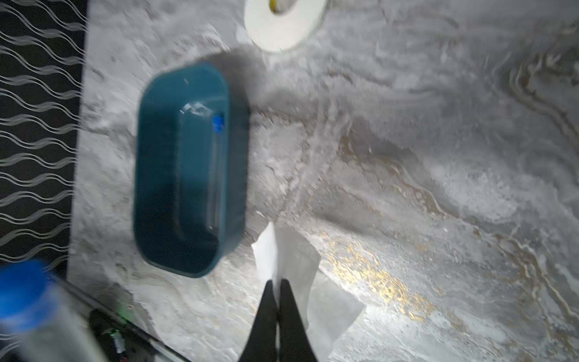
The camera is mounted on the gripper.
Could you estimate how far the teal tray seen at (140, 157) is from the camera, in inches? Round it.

12 in from the camera.

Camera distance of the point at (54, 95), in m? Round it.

The depth is 0.49 m.

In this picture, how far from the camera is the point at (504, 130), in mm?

Looks like 183 mm.

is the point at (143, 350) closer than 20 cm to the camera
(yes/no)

no

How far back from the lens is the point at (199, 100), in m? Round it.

Around 0.32 m.

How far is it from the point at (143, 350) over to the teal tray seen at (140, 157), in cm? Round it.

32 cm or so.

